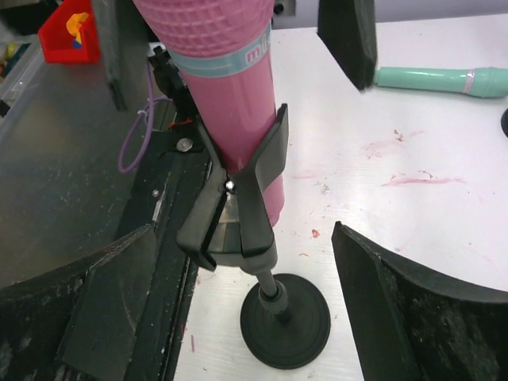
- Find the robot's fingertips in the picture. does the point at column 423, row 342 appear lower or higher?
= lower
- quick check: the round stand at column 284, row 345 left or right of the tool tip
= right
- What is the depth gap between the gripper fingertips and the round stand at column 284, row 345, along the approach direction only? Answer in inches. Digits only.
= 0.6
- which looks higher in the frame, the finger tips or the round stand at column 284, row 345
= the finger tips
